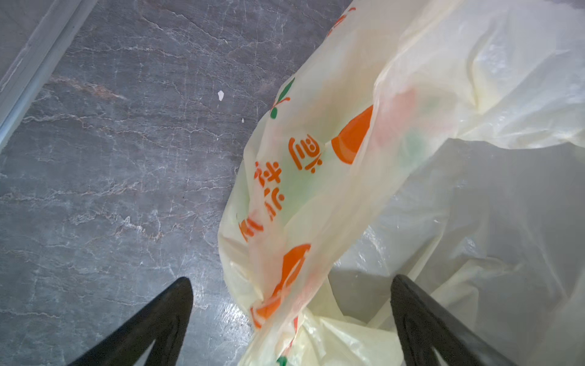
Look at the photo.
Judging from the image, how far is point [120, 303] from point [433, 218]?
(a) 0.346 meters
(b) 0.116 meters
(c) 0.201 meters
a
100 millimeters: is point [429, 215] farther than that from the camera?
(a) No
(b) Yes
b
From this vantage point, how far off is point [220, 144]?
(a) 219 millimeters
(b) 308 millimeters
a
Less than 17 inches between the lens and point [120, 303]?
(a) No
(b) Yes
b
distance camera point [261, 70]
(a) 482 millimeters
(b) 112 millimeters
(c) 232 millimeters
c
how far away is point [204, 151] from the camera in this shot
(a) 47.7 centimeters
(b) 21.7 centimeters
b
